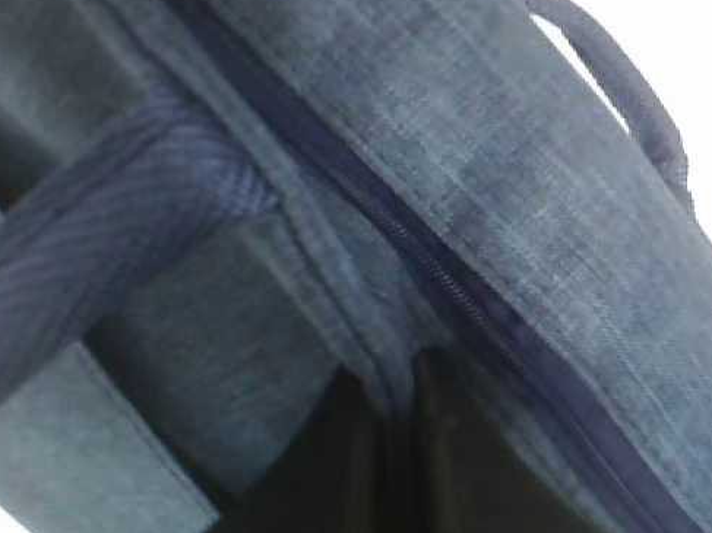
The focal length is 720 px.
Q1. What's the range from the camera to pixel <271, 504>?
A1. approx. 7.7 centimetres

Q2. What's farther from the viewpoint: pixel <331, 466> or pixel <703, 113>?
A2. pixel <703, 113>

Q3. Which is closest to the camera between pixel <645, 32> and pixel <347, 359>?
A3. pixel <347, 359>

Q4. Judging from the image, how far is pixel <391, 395> from pixel <331, 466>?
A4. approx. 2.0 centimetres

Q5. Distance from pixel <703, 113> to pixel <347, 359>?
A5. approx. 28.5 centimetres

Q6. Straight-line distance, pixel <645, 32> to pixel <394, 462>?
A6. approx. 27.5 centimetres

Q7. Would you say pixel <394, 462> lies more than 7 centimetres from where the camera is?
A7. yes

Q8. Please report the distance between the lens and pixel <391, 395>.
A8. approx. 10.2 centimetres

